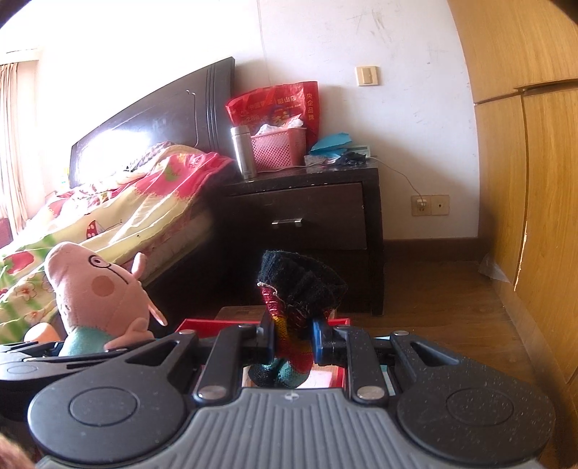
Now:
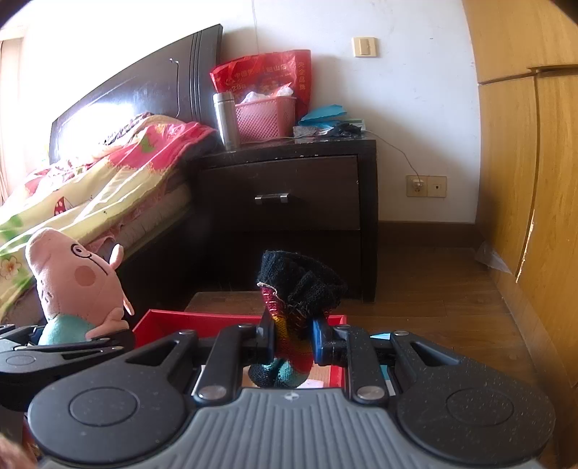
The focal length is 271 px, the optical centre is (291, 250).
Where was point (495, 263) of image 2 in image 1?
[496, 274]
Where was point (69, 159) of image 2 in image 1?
[93, 184]
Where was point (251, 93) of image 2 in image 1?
[265, 125]
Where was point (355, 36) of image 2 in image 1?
[357, 66]
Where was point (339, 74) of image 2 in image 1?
[344, 103]
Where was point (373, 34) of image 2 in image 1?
[374, 62]
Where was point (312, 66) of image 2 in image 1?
[319, 96]
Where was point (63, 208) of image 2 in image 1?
[95, 231]
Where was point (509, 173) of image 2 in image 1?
[504, 188]
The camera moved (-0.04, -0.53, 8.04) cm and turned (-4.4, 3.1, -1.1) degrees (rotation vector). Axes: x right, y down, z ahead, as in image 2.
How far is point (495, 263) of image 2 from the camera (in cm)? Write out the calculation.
In image 1: (496, 274)
Lens distortion: too large to triangulate
Depth ≈ 73.4 cm
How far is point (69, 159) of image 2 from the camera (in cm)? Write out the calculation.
In image 1: (93, 184)
Lens distortion: too large to triangulate
Depth ≈ 85.2 cm
